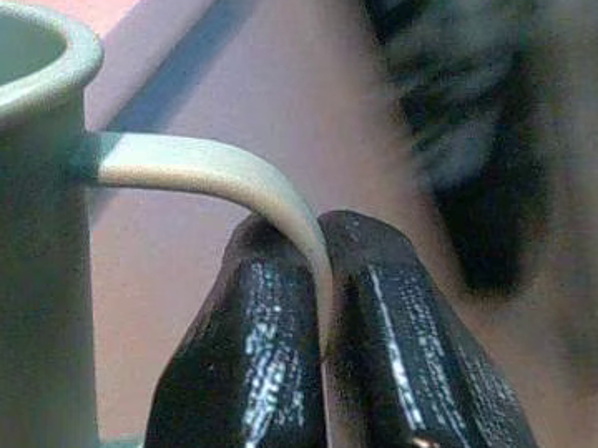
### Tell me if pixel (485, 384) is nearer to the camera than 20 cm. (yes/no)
Yes

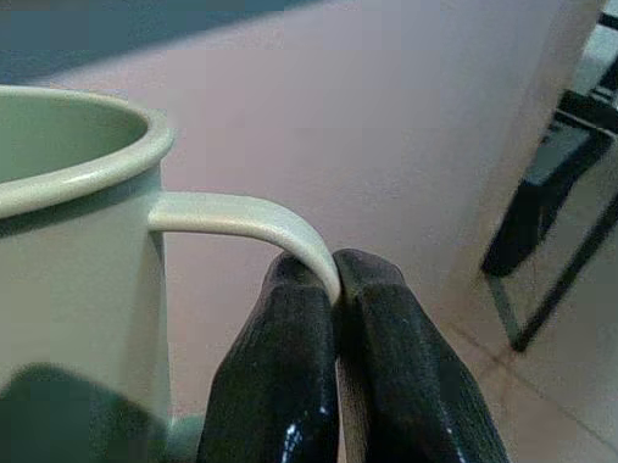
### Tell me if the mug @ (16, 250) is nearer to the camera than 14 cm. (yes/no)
Yes

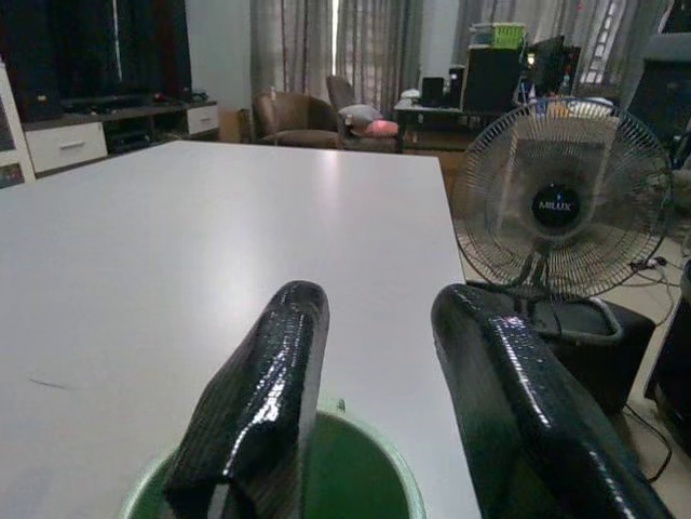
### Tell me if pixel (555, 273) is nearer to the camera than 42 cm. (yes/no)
No

